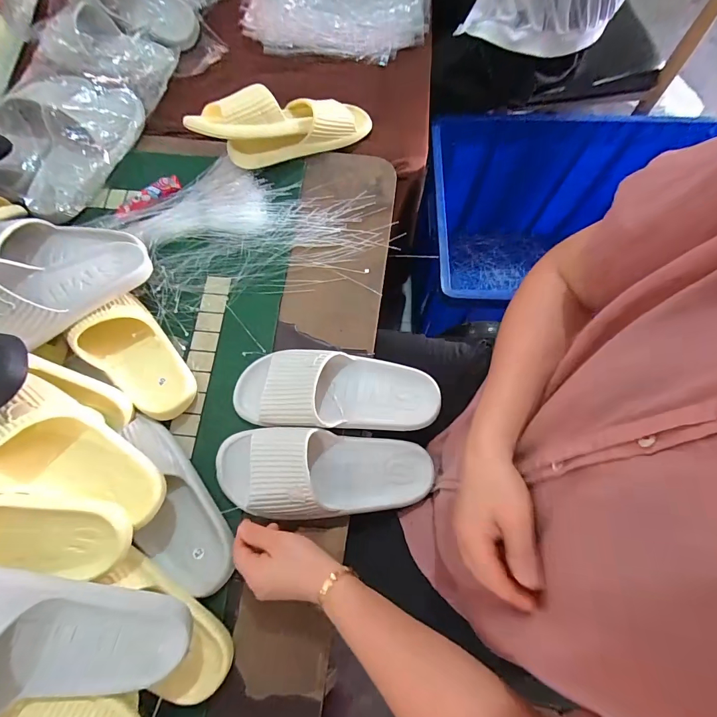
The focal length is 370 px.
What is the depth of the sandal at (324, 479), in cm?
46.1
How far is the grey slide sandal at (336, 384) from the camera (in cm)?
48.7
